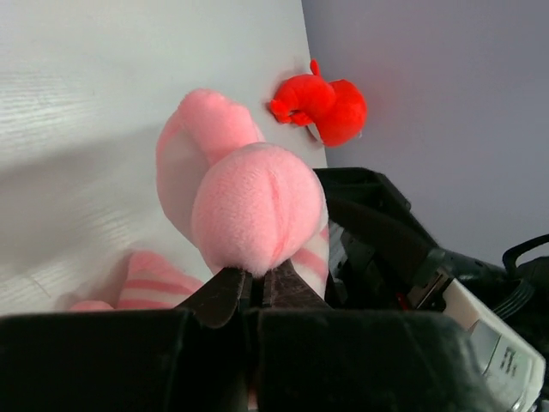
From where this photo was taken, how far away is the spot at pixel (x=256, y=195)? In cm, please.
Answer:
10.5 cm.
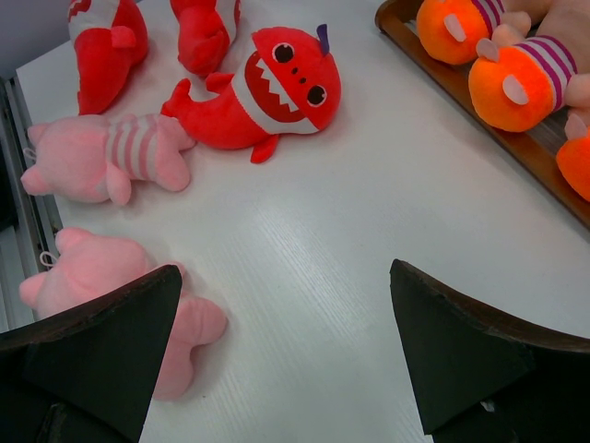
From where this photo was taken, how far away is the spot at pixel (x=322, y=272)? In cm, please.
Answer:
36.9 cm.
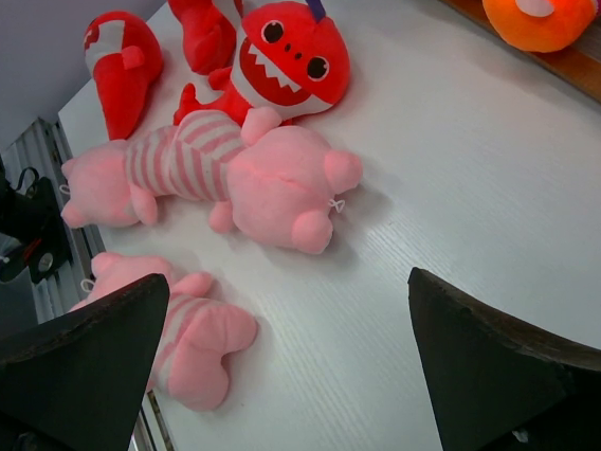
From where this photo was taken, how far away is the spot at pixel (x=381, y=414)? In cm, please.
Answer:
31.4 cm.
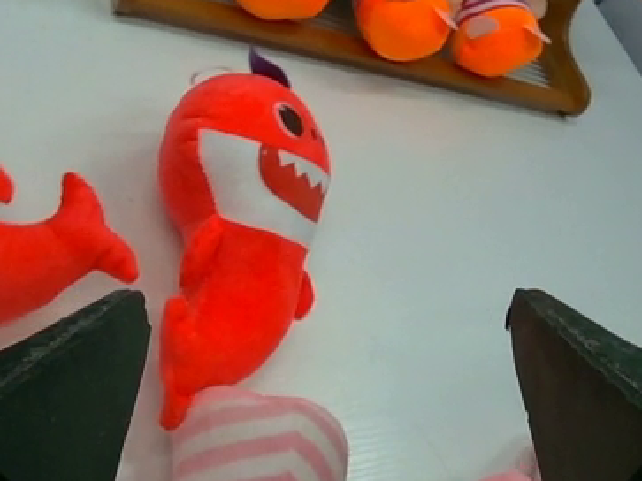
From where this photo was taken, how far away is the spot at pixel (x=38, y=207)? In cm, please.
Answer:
41.3 cm.
